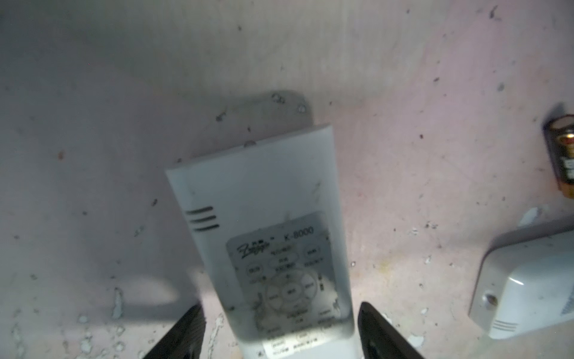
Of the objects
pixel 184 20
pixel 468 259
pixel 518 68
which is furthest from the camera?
pixel 468 259

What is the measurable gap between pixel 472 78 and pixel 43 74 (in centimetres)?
15.0

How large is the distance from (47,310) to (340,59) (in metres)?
0.15

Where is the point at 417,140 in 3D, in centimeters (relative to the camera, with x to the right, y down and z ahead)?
(5.9, -2.2, 8.6)

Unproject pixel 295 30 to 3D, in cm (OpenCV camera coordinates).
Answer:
(0.5, -5.1, 6.7)

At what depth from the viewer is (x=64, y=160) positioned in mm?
69

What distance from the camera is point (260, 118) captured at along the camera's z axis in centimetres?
7.4

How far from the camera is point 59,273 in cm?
8.1

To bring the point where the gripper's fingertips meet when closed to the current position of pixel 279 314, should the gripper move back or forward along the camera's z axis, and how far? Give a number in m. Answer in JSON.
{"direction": "back", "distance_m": 0.019}

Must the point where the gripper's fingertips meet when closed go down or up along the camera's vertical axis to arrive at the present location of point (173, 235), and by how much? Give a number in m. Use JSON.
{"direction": "up", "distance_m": 0.036}

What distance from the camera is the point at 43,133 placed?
0.07 meters

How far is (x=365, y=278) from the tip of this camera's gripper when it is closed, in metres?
0.05

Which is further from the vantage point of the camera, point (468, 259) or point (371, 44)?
point (468, 259)

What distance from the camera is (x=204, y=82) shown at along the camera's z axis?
0.07 meters

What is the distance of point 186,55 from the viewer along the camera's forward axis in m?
0.07

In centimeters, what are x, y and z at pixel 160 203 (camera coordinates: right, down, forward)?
(-4.6, 0.3, 7.8)

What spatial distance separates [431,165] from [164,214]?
0.12 m

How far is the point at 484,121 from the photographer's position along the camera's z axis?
8.8 centimetres

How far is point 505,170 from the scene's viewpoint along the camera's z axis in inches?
3.84

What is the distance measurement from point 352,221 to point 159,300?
0.10 metres

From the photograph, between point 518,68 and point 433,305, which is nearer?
point 518,68

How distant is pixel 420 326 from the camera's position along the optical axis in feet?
0.41

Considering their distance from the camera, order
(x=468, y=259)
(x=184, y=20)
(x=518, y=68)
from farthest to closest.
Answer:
1. (x=468, y=259)
2. (x=518, y=68)
3. (x=184, y=20)

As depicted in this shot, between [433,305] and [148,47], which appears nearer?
[148,47]

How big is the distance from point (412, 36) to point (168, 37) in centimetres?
8.4

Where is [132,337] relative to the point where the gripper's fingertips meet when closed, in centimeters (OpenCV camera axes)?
(-6.9, 1.2, 0.2)

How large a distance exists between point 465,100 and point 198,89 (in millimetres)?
106
